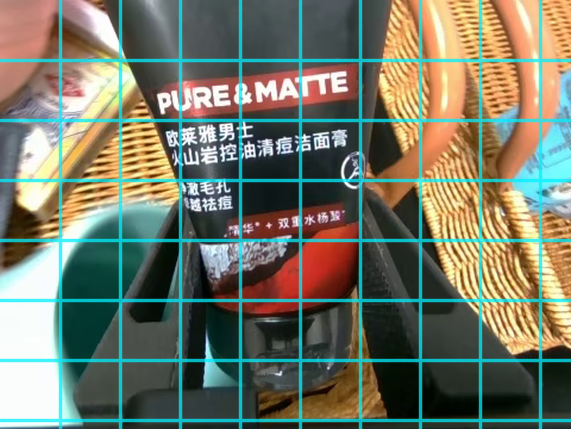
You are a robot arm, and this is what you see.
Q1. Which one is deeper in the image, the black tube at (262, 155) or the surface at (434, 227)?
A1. It would be the surface at (434, 227).

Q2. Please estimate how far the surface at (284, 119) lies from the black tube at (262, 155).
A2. Somewhere around 0.9 centimetres.

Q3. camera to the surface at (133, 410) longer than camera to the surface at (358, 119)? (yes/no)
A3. no

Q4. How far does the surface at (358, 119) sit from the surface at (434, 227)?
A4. About 17.9 centimetres apart.

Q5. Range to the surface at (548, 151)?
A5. About 19.8 centimetres from the camera.

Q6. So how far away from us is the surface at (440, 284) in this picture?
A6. Depth: 8.9 centimetres.

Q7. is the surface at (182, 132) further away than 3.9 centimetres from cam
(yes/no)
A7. yes

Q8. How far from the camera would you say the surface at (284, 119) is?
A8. I'd say 8.2 centimetres.

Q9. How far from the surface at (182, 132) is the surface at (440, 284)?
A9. About 6.6 centimetres, straight-line.

